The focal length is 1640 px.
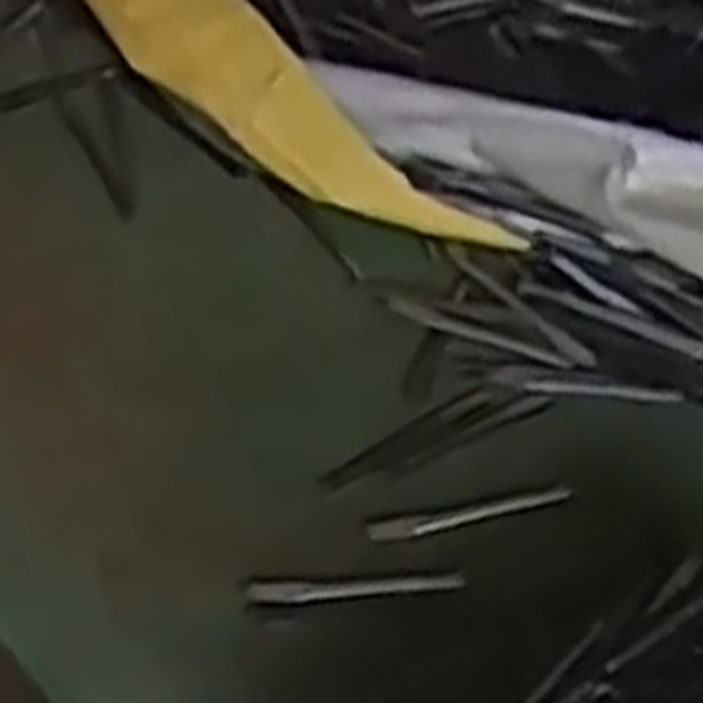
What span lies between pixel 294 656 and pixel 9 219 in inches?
9.10

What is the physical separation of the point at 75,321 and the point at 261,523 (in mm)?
119

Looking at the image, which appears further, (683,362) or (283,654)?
(683,362)

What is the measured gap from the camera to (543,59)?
25.28 inches

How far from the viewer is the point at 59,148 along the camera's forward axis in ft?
2.201

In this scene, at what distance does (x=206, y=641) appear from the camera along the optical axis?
0.517 m

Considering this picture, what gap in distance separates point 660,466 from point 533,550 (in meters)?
0.053

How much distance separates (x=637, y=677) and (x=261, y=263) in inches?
9.53

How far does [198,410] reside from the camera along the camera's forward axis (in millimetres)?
568

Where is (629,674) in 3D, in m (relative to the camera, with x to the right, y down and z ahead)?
(0.074, 0.086, 0.427)

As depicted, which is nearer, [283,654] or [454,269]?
[283,654]

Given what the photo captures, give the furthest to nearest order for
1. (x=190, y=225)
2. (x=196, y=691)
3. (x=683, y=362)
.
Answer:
(x=190, y=225) > (x=683, y=362) > (x=196, y=691)

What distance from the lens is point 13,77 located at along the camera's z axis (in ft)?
2.241

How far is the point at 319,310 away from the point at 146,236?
81 millimetres

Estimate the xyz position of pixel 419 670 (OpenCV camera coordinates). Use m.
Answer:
(0.021, 0.100, 0.507)

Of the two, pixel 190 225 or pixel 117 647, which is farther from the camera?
pixel 190 225

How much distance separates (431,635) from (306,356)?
0.117 metres

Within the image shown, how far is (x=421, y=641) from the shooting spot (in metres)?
0.513

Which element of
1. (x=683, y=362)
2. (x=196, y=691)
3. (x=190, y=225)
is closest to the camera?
(x=196, y=691)

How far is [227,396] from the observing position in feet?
1.876

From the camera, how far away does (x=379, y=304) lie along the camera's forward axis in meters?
0.591

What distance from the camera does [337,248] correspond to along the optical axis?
24.13 inches

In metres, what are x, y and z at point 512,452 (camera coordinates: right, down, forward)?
(0.054, 0.034, 0.551)
